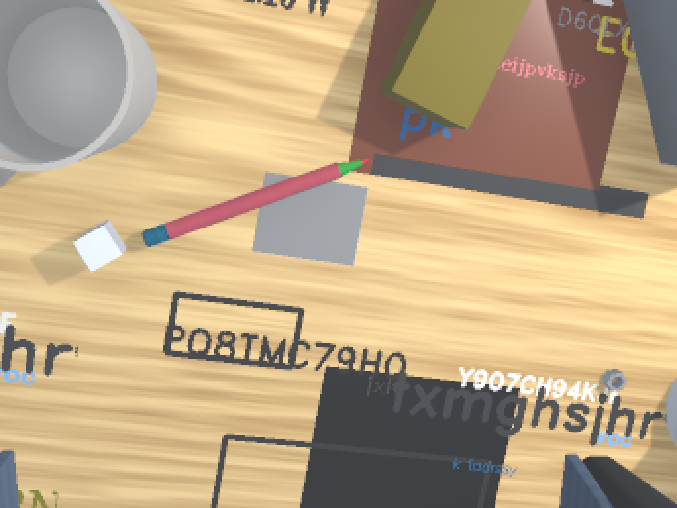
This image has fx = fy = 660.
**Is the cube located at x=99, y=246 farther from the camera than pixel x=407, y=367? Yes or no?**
No

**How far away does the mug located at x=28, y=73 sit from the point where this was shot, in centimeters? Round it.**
36cm

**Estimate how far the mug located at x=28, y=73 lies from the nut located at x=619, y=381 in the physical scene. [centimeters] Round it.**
42cm

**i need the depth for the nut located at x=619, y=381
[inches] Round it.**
18in

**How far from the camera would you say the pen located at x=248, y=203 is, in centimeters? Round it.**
39cm

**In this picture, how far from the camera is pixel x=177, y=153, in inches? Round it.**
15in

